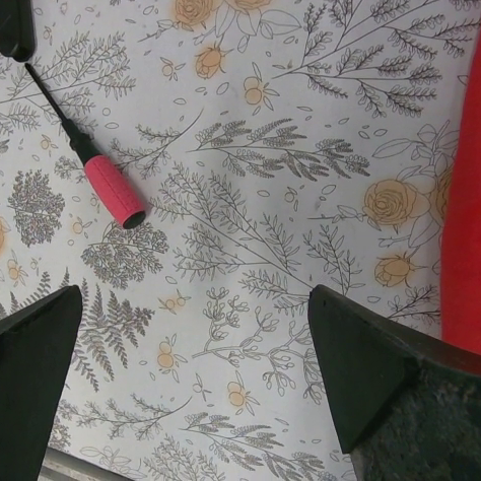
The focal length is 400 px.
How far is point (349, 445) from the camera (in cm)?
10.8
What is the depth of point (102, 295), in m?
0.31
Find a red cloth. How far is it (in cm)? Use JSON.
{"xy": [479, 245], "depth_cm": 19.5}
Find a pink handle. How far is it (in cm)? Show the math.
Location: (107, 181)
Endpoints: (91, 158), (137, 225)
Apparent size = √((137 - 91)² + (225 - 158)²) = 81 px
Physical size ≈ 5.7 cm
Depth = focal length · physical size / apparent size = 400 · 5.7 / 81 = 28.1 cm
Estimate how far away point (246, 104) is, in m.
0.25
